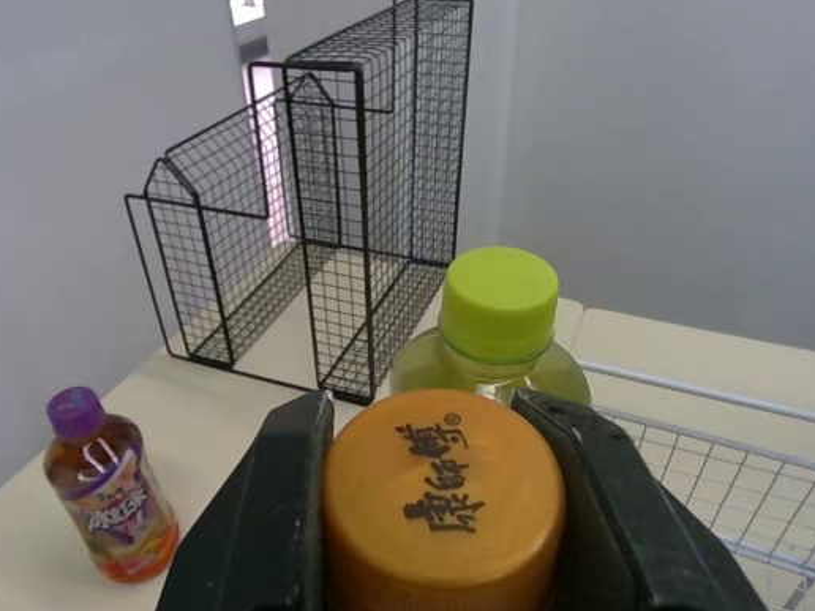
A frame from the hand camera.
Question: If a pointer moved straight across the picture from right to left, would it pass the cap @ 499,297 before the orange tea bottle @ 100,474? Format: JSON
Answer: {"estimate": "yes"}

Question: If a grayscale depth render shows close things white and distant things black, which would be blacker, the orange tea bottle @ 100,474 or the cap @ 499,297? Format: JSON
Answer: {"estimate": "the orange tea bottle"}

Question: If the picture were mirrored horizontally, on which side of the orange tea bottle @ 100,474 would the cap @ 499,297 show up, right or left? Format: JSON
Answer: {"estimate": "left"}

Question: When packing a bag, which of the cap @ 499,297 or the orange tea bottle @ 100,474 is the less bulky item to fit in? Format: JSON
Answer: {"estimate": "the cap"}

